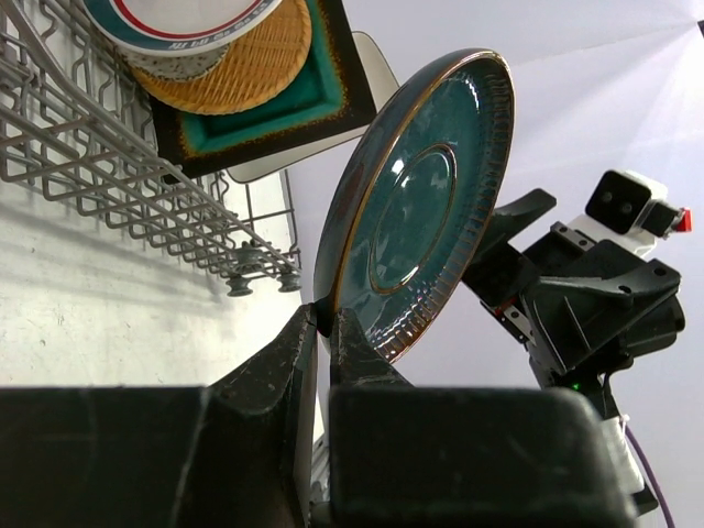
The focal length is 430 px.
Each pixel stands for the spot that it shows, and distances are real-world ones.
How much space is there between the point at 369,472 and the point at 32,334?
0.28 meters

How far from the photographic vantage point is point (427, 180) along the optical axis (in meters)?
0.20

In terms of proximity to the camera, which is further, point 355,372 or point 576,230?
point 576,230

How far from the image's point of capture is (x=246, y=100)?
0.39 metres

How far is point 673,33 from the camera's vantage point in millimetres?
918

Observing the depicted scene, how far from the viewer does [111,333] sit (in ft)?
1.02

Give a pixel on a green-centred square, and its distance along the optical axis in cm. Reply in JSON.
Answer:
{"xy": [320, 105], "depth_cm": 40.1}

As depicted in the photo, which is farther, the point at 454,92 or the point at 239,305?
the point at 239,305

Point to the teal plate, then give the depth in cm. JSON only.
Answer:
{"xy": [413, 202], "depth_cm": 19.7}

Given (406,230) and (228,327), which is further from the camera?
(228,327)

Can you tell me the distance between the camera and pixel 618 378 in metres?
0.82

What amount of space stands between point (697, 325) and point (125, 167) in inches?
39.36

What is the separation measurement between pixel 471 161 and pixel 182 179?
0.17 m

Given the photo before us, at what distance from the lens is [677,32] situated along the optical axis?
3.009 ft

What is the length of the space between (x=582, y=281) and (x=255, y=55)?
34.4cm

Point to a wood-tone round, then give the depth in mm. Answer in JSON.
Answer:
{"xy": [259, 61], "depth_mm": 407}

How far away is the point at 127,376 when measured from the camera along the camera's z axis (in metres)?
0.32

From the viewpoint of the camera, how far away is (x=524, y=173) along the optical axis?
0.92 meters

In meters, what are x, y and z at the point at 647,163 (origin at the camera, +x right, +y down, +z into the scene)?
(0.620, -0.214, 0.872)

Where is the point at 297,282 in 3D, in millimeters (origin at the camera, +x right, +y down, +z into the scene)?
(-56, 17, 521)
